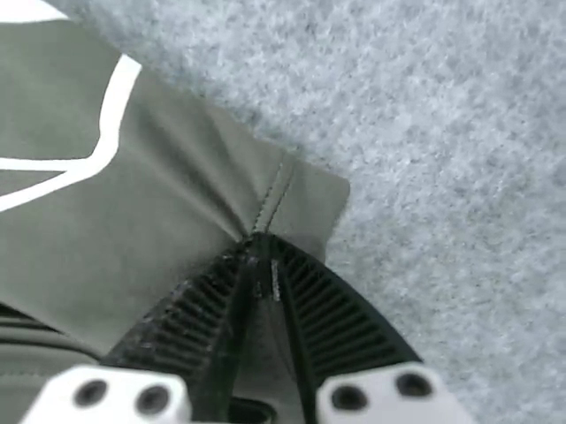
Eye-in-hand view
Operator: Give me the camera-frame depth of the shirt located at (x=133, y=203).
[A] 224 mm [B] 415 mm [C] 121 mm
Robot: [C] 121 mm
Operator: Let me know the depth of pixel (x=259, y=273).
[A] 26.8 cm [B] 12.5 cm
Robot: [B] 12.5 cm
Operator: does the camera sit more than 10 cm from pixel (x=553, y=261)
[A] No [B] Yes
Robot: [B] Yes
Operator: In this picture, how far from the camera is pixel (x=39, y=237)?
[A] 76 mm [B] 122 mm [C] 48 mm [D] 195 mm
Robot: [B] 122 mm
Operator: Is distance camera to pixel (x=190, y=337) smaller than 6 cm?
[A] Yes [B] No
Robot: [B] No
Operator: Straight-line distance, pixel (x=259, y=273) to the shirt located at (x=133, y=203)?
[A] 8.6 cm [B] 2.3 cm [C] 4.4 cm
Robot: [C] 4.4 cm
